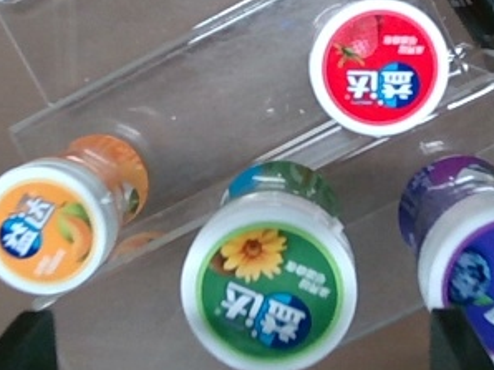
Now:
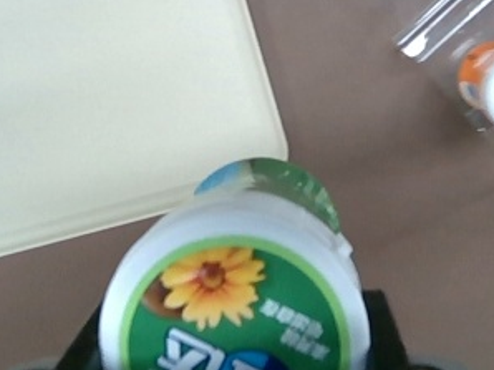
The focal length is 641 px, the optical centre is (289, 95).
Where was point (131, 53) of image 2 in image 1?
out of view
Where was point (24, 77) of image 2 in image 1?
out of view
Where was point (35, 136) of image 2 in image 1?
out of view
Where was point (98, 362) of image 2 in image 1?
on the gripper
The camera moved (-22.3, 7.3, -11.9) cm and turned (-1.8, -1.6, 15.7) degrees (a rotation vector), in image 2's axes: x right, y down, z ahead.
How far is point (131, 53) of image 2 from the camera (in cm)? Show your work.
Match in image 1: out of view, so can't triangulate
Depth by eye ≈ 55.5 cm
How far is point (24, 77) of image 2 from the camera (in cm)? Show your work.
Match in image 1: out of view, so can't triangulate
Depth by eye ≈ 56.1 cm
